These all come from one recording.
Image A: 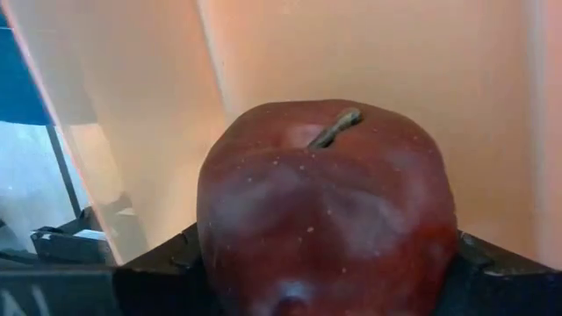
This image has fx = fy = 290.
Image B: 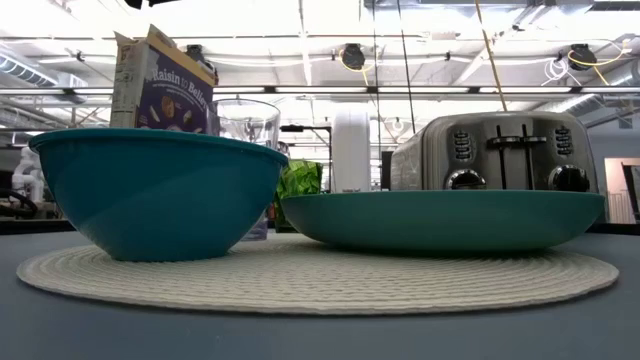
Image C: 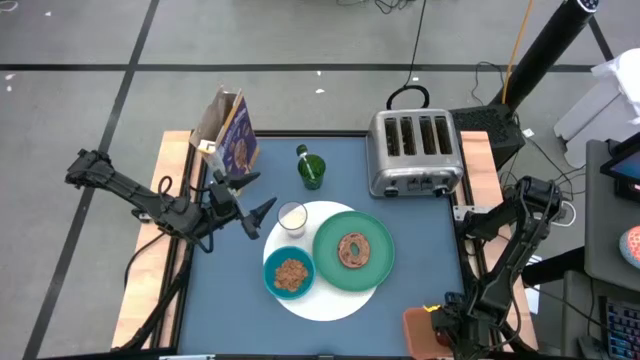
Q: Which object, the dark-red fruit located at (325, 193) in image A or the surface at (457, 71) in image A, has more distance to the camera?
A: the surface at (457, 71) in image A
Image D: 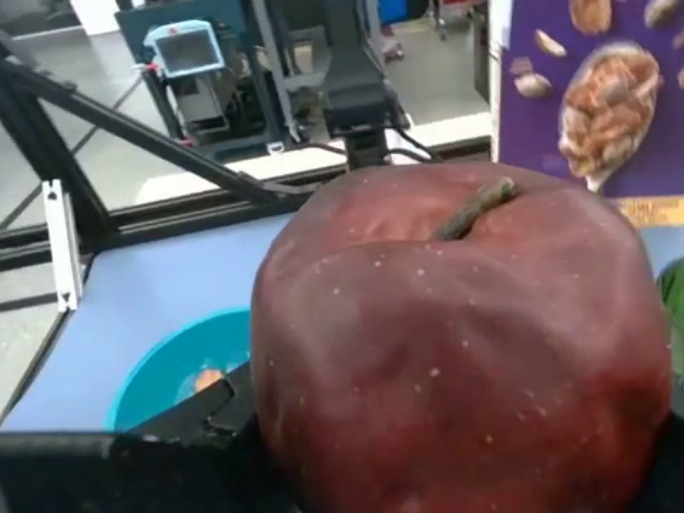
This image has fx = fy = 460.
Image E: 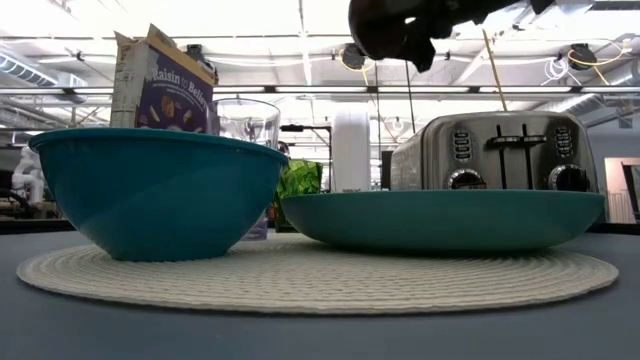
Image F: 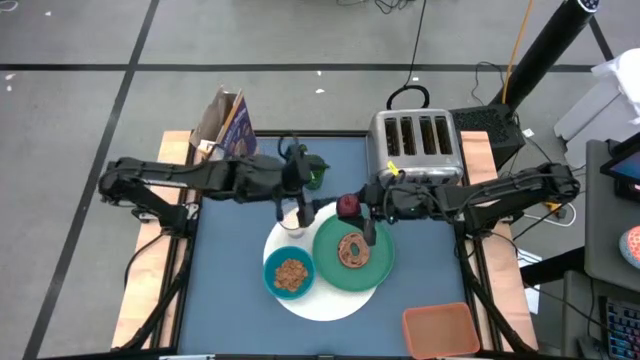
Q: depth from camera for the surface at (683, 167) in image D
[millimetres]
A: 399mm
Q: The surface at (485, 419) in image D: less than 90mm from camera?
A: yes
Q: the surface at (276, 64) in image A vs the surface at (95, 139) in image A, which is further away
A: the surface at (276, 64) in image A
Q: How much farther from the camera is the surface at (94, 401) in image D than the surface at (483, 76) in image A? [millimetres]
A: 329mm
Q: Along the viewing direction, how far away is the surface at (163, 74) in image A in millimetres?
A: 119mm
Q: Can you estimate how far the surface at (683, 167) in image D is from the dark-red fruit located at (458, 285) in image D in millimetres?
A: 467mm
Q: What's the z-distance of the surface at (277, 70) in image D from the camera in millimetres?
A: 2805mm
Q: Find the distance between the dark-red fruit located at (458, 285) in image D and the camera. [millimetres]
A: 57mm
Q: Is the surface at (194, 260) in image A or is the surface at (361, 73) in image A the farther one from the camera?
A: the surface at (361, 73) in image A
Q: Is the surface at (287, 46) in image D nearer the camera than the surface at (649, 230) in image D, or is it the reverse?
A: the surface at (649, 230) in image D
